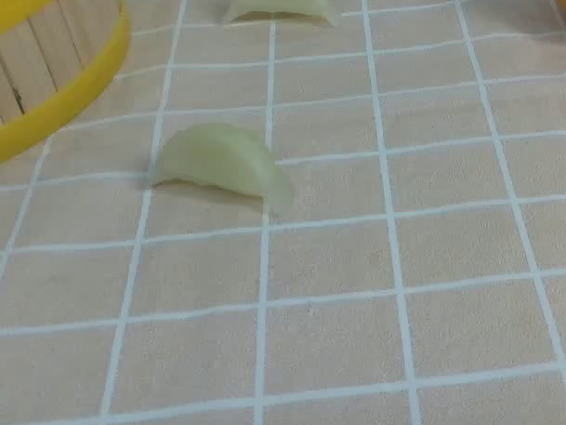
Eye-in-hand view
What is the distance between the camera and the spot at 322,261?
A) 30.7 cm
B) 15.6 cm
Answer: A)
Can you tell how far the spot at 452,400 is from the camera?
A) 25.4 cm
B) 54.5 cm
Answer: A)
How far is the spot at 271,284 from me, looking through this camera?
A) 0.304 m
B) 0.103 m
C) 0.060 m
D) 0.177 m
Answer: A)
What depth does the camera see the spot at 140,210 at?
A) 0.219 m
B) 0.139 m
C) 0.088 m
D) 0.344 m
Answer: D)
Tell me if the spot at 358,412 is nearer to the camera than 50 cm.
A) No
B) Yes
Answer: B)
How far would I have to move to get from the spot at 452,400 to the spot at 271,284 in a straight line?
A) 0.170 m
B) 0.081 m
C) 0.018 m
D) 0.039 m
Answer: B)
